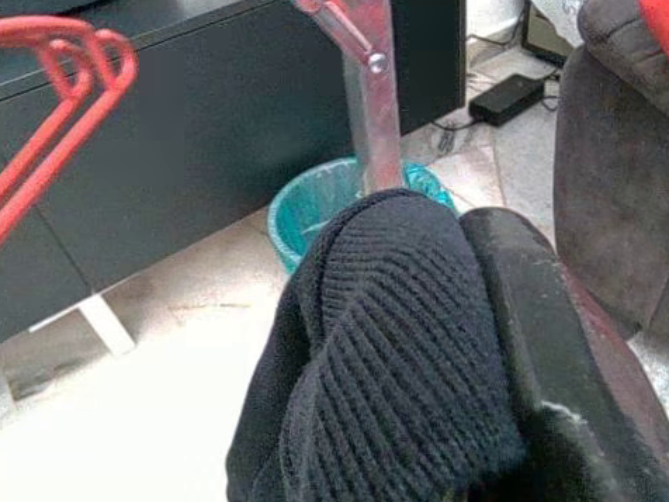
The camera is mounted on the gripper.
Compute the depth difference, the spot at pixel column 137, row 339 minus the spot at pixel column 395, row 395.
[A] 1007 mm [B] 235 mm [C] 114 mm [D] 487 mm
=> [A]
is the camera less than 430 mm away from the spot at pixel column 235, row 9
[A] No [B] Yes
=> [A]
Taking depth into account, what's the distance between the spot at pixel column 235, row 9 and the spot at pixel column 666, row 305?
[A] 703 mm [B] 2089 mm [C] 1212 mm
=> [A]
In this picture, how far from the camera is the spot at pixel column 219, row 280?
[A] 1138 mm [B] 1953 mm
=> [A]
